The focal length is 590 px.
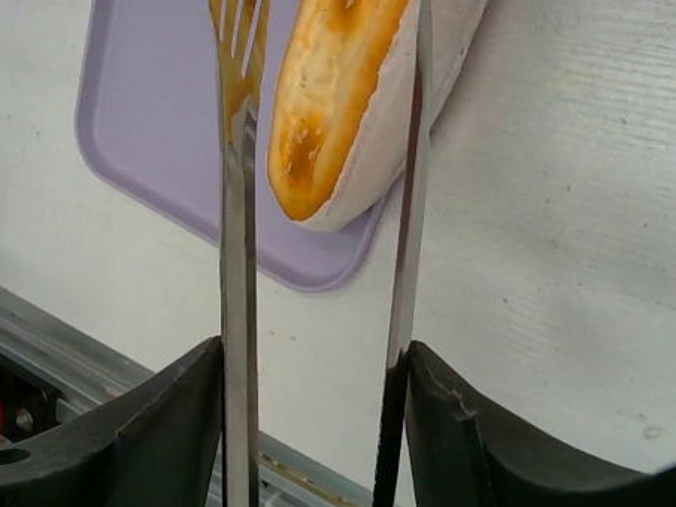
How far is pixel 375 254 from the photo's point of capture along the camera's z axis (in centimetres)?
30.8

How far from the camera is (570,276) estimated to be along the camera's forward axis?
0.26m

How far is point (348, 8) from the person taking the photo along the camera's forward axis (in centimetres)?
23.8

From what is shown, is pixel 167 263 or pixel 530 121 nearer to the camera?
pixel 530 121

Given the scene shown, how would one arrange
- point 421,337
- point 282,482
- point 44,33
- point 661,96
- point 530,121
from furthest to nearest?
point 44,33 > point 282,482 > point 421,337 > point 530,121 > point 661,96

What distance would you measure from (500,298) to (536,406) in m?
0.06

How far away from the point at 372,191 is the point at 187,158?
0.471 feet

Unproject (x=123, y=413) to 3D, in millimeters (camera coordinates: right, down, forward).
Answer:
(-35, 26, 94)

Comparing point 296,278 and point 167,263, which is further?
point 167,263

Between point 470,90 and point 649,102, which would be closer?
point 649,102

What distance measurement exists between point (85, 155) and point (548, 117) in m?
0.29

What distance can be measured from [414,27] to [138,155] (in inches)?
8.58

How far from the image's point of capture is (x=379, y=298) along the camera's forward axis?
1.015ft

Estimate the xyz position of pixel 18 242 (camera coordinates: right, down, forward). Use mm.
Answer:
(-252, -9, 460)

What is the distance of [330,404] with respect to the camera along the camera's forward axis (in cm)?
33.5

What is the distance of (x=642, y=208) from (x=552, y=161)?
42mm

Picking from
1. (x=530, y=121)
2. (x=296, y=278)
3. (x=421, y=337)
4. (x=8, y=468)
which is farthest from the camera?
(x=296, y=278)

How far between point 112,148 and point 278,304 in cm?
15.5

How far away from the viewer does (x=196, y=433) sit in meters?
0.12

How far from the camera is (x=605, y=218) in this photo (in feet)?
0.82

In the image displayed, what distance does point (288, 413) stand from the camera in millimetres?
351

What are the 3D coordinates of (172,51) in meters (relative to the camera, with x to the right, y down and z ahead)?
(-0.097, -0.118, 0.350)

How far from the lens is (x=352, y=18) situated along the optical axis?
0.775 ft
